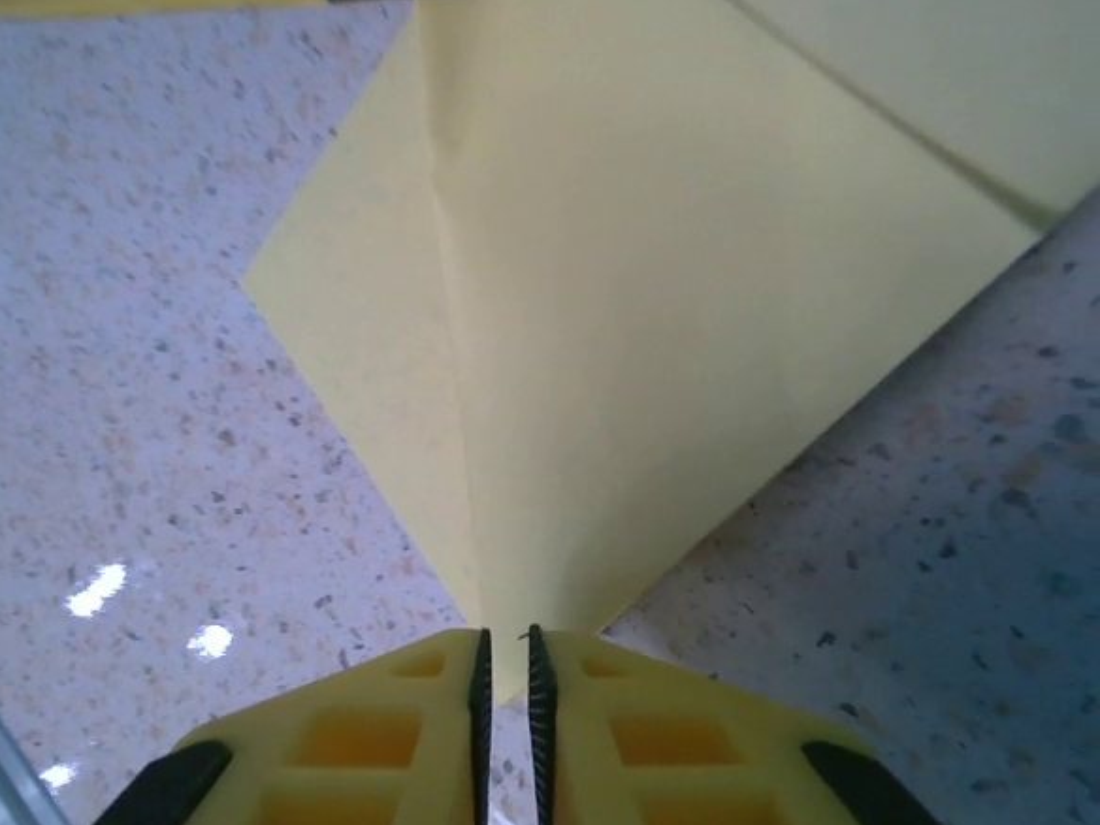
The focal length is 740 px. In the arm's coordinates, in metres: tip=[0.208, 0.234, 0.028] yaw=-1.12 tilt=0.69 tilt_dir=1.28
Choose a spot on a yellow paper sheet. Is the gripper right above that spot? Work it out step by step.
Yellow paper sheet: pixel (969, 34)
Spot straight below the gripper: (590, 614)
Error right in the image: about 0.050 m
Error up in the image: about 0.075 m
Image right, in the arm's axes = (cos(yaw), sin(yaw)) = (cos(-1.12), sin(-1.12)) = (0.436, -0.900)
Image up, in the arm's axes = (-sin(yaw), cos(yaw)) = (0.900, 0.436)
Move = error right * image right + error up * image up = 0.050 * (0.436, -0.900) + 0.075 * (0.900, 0.436) = (0.089, -0.012) m
New position = tip + move = (0.208, 0.234) + (0.089, -0.012) = (0.297, 0.222) m
Length of the move = sqrt(0.089^2 + (-0.012)^2) = 0.090 m
Lined up (within 0.02 m)? 0.090 >= 0.02, so no
